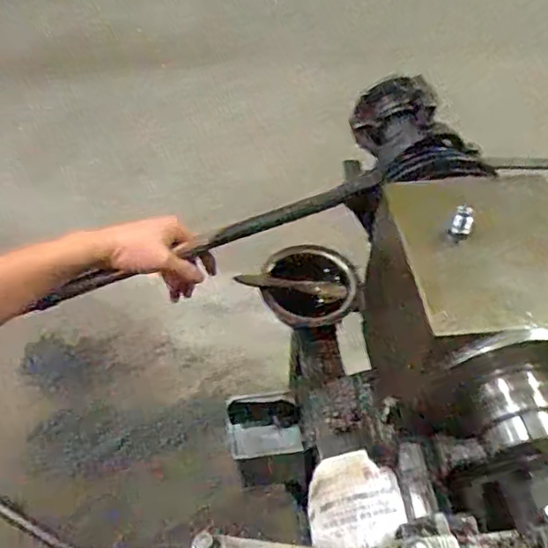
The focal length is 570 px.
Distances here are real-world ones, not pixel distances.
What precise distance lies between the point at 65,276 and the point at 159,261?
9.0 cm

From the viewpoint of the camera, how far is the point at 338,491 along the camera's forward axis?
64.4 cm

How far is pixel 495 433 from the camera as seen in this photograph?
0.439 m

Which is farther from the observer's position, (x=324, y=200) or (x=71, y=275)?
(x=324, y=200)

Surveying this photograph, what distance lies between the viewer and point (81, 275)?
22.17 inches

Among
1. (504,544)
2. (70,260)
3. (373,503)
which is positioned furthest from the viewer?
(373,503)

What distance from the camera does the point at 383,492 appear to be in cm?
61.7

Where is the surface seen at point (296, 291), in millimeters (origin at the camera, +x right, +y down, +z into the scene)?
(30, 23, 774)

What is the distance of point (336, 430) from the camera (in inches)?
28.42

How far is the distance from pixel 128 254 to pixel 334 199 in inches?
9.10

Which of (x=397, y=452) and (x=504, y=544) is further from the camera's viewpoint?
(x=397, y=452)

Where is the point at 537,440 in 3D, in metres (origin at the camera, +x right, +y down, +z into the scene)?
(0.196, 0.123, 0.426)

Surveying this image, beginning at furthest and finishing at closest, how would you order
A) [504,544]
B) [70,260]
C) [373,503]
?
1. [373,503]
2. [70,260]
3. [504,544]

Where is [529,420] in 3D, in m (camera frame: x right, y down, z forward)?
(0.192, 0.110, 0.432)

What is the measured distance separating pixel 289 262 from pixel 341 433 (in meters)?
0.238

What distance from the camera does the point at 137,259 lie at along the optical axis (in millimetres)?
568

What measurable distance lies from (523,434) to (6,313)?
46.5cm

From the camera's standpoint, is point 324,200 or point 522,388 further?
point 324,200

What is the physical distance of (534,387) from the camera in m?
0.450

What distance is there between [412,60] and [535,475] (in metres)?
0.456

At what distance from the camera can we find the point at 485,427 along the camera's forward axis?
0.448 metres

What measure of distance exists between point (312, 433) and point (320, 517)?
112 millimetres

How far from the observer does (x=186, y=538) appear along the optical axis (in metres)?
0.872
